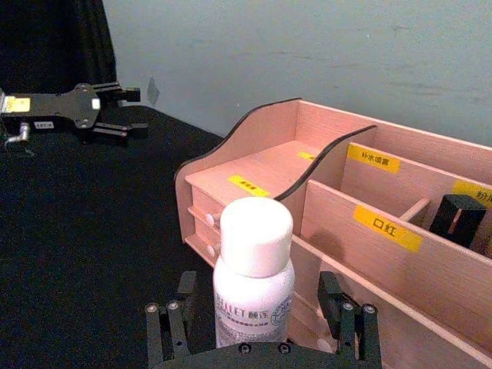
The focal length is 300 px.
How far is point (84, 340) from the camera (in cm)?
23.8
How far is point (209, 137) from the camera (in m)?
0.65
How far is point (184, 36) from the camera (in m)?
0.64
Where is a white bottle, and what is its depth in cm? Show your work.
Location: (254, 273)
Edge pixels: (213, 272), (293, 270)
Span in the image = sqrt((293 - 213)**2 + (272 - 270)**2) = 80 px
Physical span ~ 4.0 cm
Distance = focal length * physical span / span in the image = 300 * 4.0 / 80 = 15.0 cm
